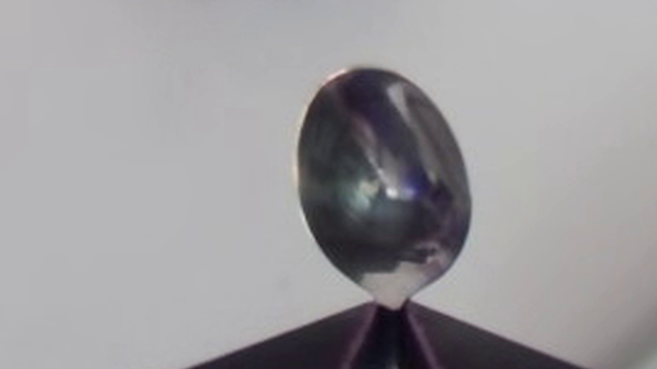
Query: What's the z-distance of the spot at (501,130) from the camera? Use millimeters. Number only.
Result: 273
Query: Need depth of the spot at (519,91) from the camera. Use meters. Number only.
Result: 0.284
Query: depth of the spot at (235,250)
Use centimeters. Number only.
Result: 24.2
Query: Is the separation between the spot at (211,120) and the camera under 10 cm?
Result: nope
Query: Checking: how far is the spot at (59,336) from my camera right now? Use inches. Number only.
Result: 8.7
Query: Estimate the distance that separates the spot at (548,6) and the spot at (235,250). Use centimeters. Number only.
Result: 23.6
